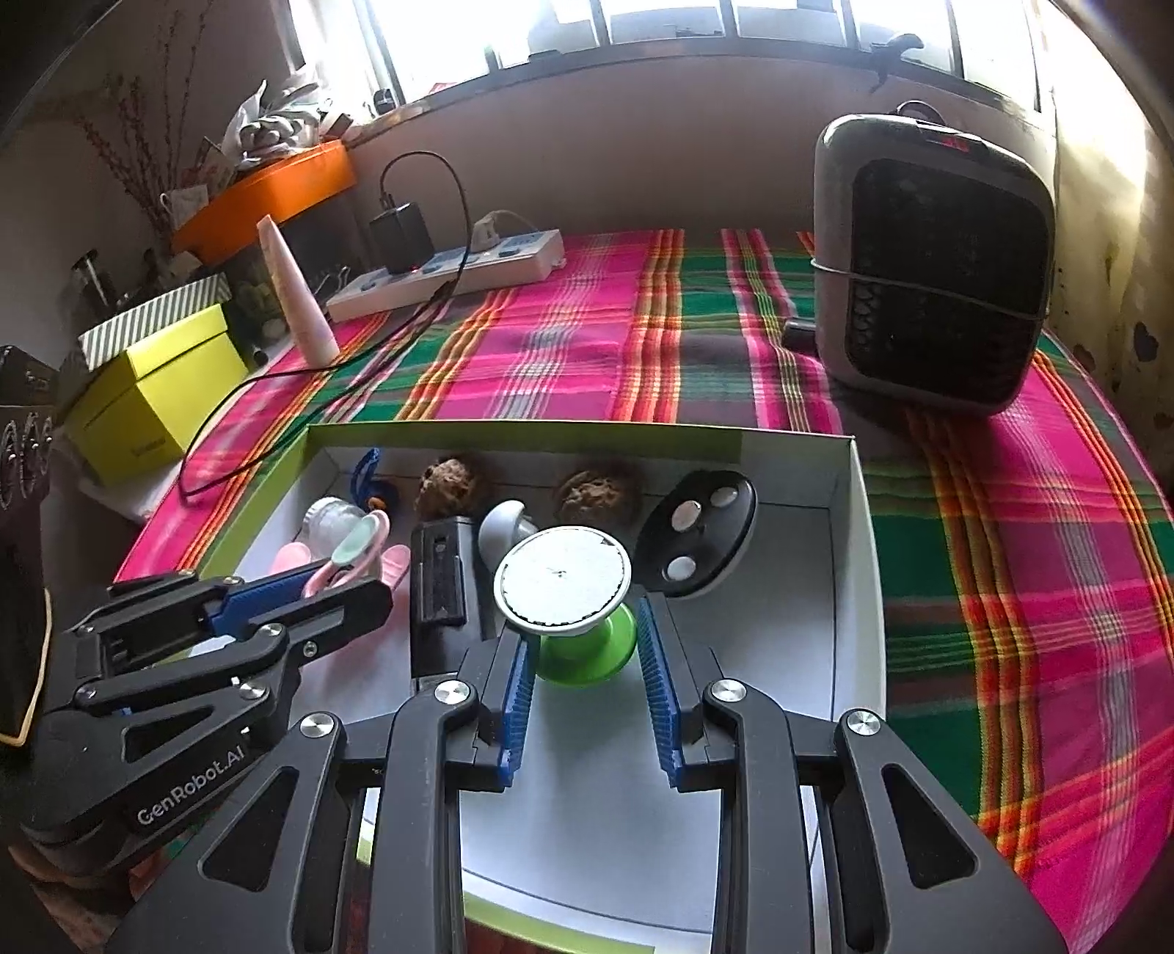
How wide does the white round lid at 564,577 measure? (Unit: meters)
Around 0.034 m across.
